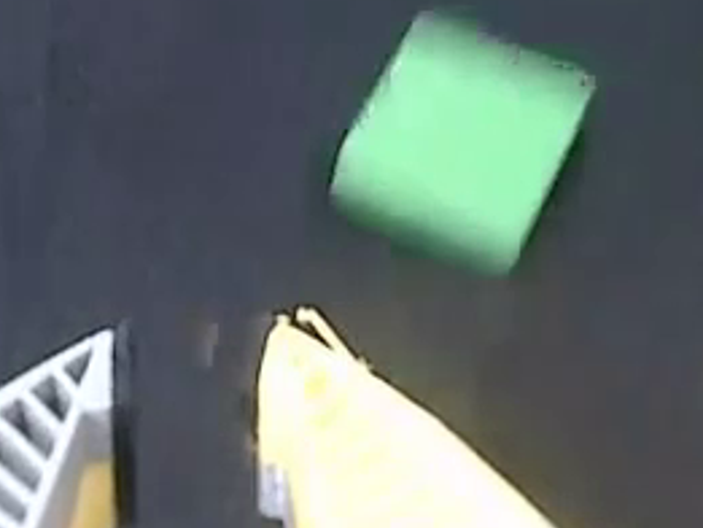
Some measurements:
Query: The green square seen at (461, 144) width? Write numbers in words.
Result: four centimetres
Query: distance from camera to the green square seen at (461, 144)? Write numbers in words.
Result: twenty-two centimetres
